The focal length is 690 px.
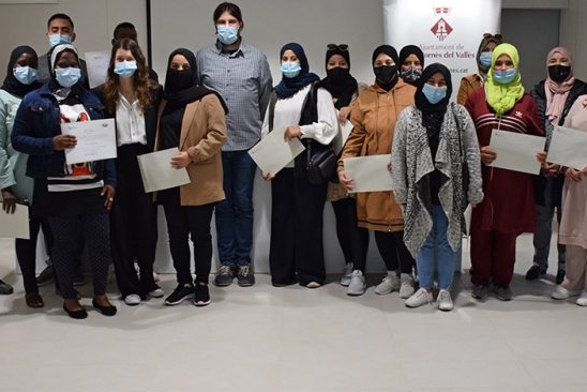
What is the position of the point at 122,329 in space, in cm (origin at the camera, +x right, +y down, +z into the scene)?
(-95, 74, 392)

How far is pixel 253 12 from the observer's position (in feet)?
23.0

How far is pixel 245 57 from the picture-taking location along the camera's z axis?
4529mm

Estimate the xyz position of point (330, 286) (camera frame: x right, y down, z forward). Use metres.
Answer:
(0.25, 0.60, 4.61)

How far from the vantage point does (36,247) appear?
478 cm

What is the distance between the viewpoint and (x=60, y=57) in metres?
3.78

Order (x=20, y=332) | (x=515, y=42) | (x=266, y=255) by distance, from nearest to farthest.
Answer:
(x=20, y=332) → (x=266, y=255) → (x=515, y=42)

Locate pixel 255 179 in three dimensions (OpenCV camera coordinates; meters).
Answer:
(-0.26, -0.11, 4.70)

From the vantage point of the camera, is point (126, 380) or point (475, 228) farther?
point (475, 228)

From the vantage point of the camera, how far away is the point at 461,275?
4.78m

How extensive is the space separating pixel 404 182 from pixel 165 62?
4.01 meters

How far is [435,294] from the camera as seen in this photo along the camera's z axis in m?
4.38

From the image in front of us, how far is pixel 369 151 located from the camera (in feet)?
13.8

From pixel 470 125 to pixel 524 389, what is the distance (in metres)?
1.51

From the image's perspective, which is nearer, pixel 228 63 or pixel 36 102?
pixel 36 102

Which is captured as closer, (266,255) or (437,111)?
(437,111)

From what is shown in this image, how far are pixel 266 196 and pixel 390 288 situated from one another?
1.05 metres

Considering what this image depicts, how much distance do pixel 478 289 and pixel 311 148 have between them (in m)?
1.39

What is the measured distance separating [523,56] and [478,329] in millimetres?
4345

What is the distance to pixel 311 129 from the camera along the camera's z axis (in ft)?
13.9

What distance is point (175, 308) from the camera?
422 centimetres

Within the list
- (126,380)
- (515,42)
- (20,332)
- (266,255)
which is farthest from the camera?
(515,42)

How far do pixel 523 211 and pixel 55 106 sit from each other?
9.04 ft
